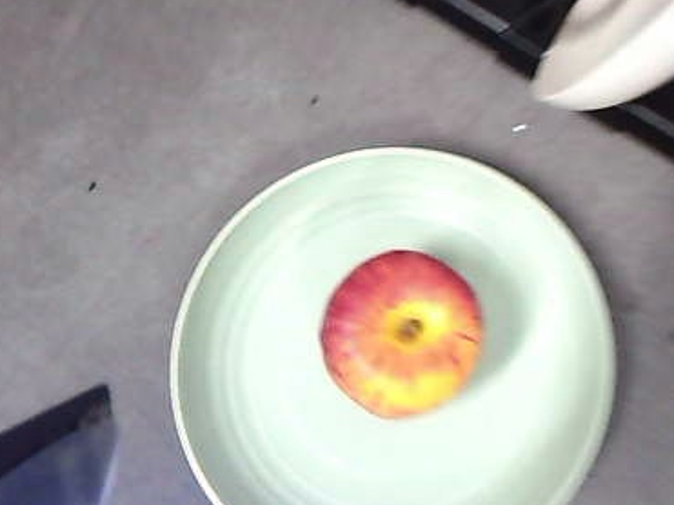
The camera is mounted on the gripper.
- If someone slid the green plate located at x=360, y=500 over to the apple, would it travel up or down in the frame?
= up
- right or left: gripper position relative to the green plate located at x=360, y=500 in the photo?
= right
